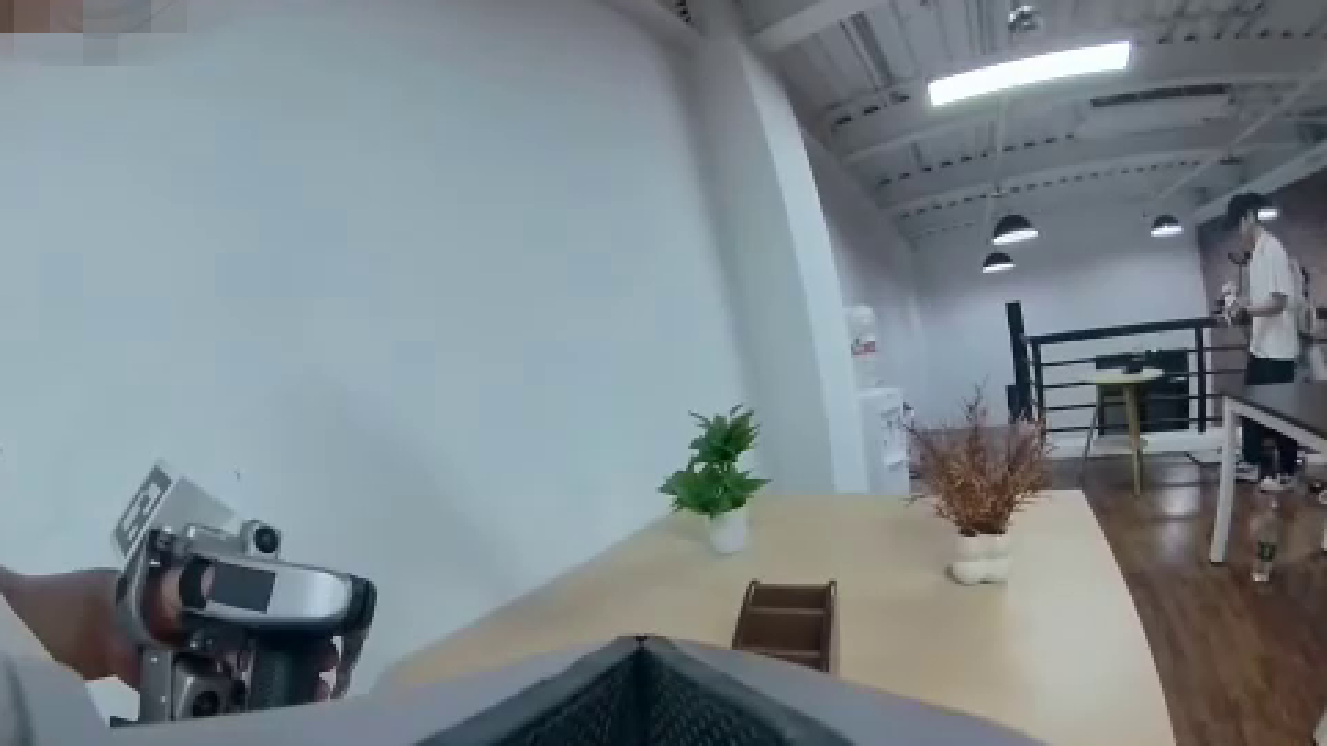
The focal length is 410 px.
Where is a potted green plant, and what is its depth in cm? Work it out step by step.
Location: (714, 485)
Edge pixels: (702, 517), (748, 411)
Apparent size = √((748 - 702)² + (517 - 411)²) = 116 px
Physical size ≈ 21.7 cm
Distance from the camera = focal length · physical size / apparent size = 410 · 21.7 / 116 = 76.7 cm
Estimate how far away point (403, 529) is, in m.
0.64
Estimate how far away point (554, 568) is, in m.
0.85
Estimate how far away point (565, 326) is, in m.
0.91
